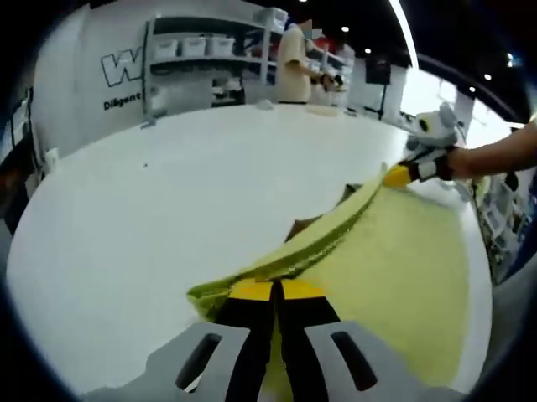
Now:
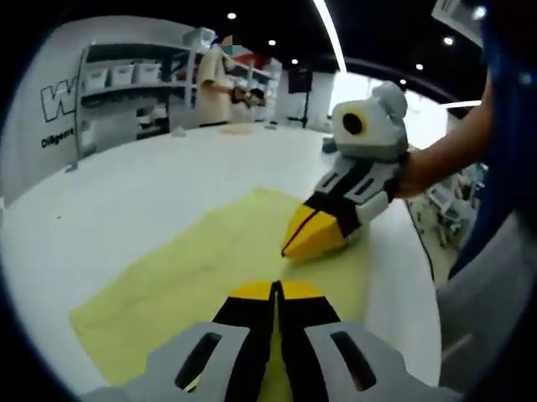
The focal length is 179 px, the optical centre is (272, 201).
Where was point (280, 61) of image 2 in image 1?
[353, 48]
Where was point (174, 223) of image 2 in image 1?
[308, 186]
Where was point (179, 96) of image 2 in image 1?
[254, 72]
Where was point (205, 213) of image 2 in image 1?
[335, 183]
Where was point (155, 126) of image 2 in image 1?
[229, 98]
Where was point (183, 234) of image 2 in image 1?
[322, 198]
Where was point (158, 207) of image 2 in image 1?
[283, 169]
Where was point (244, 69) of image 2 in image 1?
[319, 52]
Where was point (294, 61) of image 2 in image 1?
[368, 50]
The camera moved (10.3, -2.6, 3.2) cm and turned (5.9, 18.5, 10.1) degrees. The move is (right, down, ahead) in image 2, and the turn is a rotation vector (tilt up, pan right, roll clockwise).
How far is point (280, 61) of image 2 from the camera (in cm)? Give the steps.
Match in image 1: (353, 48)
Lens distortion: too large to triangulate
Depth by eye ~ 398.6 cm
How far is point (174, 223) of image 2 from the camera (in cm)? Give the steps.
Match in image 1: (308, 186)
Lens distortion: too large to triangulate
Depth by eye ~ 21.8 cm
